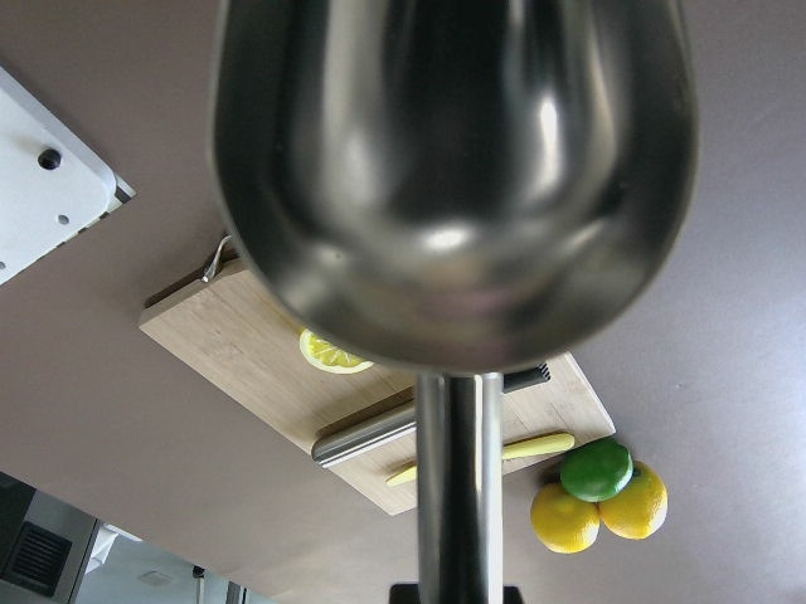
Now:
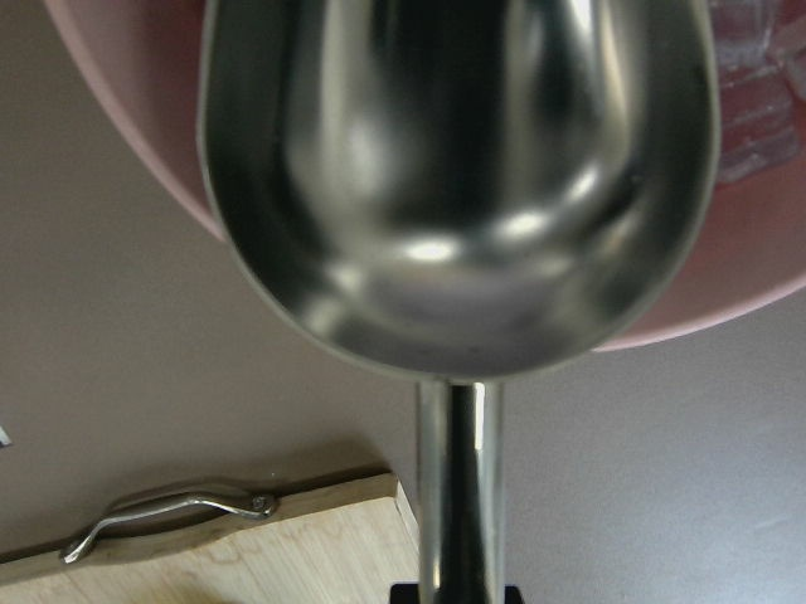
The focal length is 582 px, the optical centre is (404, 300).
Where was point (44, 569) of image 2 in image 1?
[193, 290]
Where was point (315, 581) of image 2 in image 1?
hidden
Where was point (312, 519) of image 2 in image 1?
hidden
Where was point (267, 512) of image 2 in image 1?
hidden
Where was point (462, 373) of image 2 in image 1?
moved
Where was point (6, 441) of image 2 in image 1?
[132, 193]
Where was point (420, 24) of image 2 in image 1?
moved
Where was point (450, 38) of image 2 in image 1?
moved
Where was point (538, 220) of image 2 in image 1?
moved
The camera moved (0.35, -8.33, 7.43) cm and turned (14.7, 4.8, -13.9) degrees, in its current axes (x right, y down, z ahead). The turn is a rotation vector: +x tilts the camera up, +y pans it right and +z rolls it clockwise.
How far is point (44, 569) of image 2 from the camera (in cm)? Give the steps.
Match in image 1: (193, 290)
Lens distortion: small
Without the rotation = (193, 290) rotated by (-14.7, -4.8, 13.9) degrees = (122, 383)
Parallax in y = 383 - 569 = -186 px
Pixels from centre = 383 - 300 = 83 px
Depth = (focal length × move down - pixels from centre × move ahead) / parallax = (582 × (-8.33) - 83 × 7.43) / (-186) = (-4848.06 - 616.69) / (-186) = -5464.75 / (-186) = 29.4 cm
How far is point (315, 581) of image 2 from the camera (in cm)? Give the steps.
Match in image 1: hidden, so can't triangulate
Depth by eye ≈ 29.2 cm
